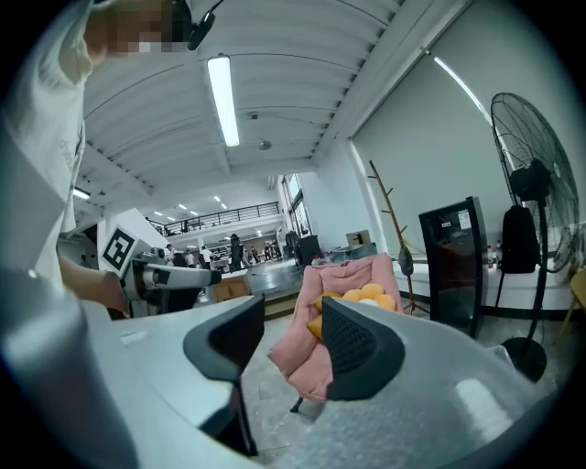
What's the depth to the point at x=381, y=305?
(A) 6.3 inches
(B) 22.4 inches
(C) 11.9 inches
(B)
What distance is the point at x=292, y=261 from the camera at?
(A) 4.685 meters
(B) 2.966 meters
(A)
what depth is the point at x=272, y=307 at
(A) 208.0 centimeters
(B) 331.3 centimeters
(A)
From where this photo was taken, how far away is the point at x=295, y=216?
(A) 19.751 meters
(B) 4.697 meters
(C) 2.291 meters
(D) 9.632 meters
(B)
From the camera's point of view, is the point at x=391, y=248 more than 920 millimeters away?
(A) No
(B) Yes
(B)
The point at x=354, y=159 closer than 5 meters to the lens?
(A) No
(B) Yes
(B)
